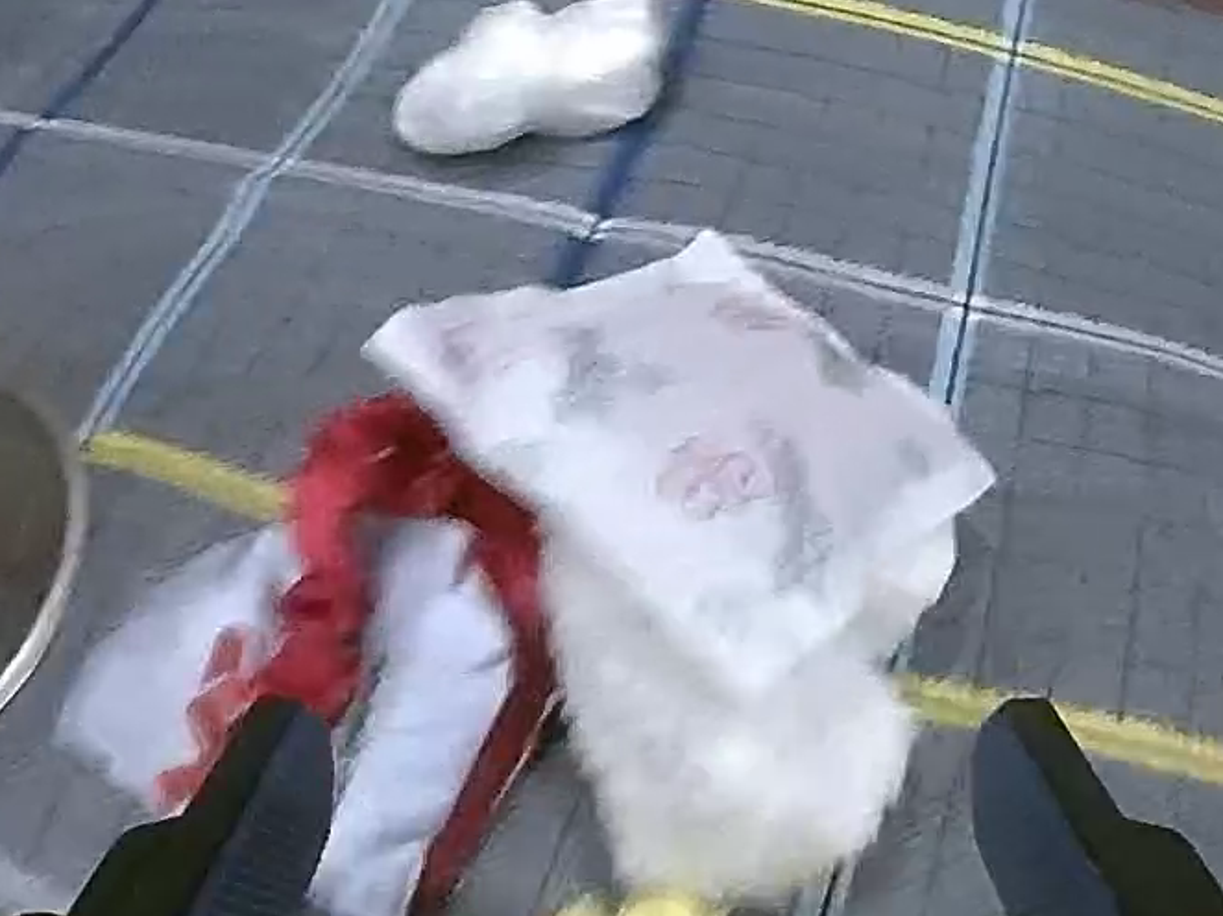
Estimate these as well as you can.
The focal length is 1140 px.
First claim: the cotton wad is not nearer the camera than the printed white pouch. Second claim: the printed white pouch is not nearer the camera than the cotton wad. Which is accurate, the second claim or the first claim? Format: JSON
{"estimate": "the first claim"}
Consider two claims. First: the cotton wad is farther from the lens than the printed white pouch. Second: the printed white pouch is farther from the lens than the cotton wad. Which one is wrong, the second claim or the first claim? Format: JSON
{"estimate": "the second claim"}
